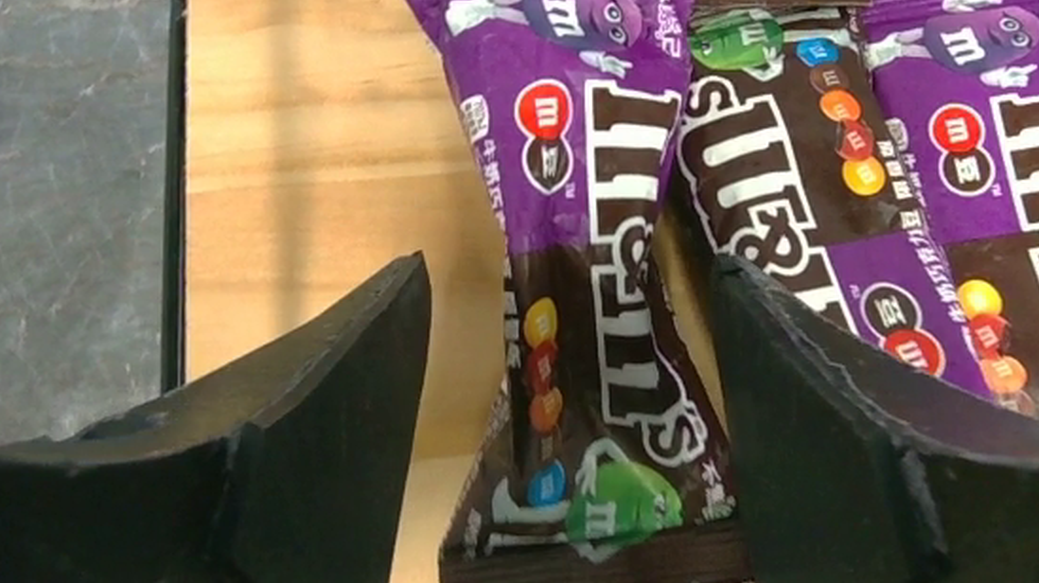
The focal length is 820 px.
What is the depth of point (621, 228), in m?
0.149
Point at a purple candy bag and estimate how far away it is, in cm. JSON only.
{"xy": [985, 55], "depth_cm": 18.4}
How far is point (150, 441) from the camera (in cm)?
6.7
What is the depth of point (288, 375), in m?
0.089
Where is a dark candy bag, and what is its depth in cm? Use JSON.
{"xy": [801, 197], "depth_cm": 16.4}
